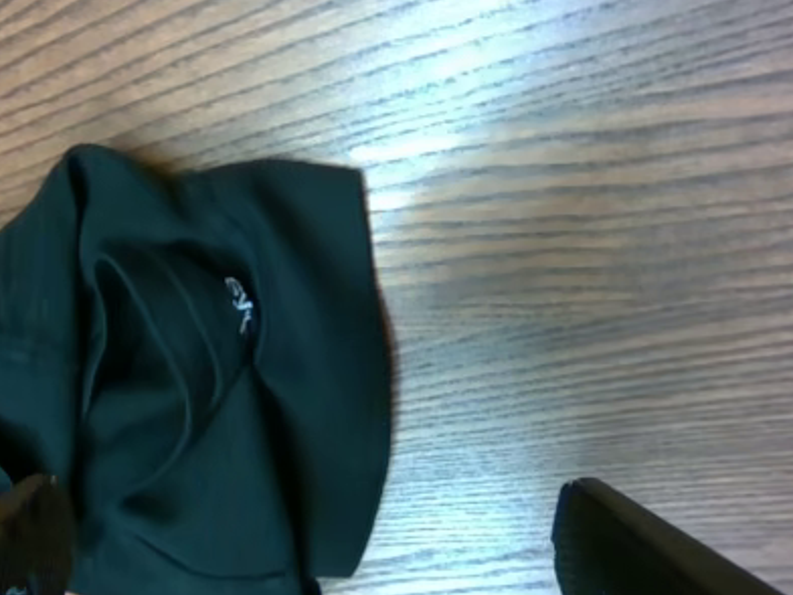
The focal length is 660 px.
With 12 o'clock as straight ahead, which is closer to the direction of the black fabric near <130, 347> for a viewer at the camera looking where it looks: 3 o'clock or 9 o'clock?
9 o'clock
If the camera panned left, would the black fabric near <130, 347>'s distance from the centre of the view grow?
no
